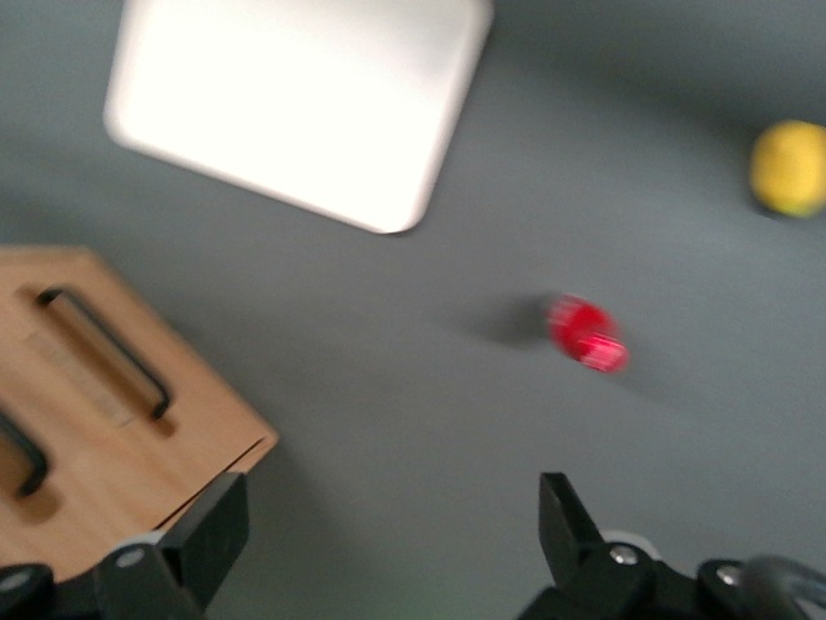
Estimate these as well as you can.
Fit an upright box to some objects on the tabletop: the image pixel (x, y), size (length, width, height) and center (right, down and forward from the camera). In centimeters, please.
red plastic bottle: [581, 328]; [5.0, 4.1, 17.0]; [15.6, 1.1, 46.8] cm

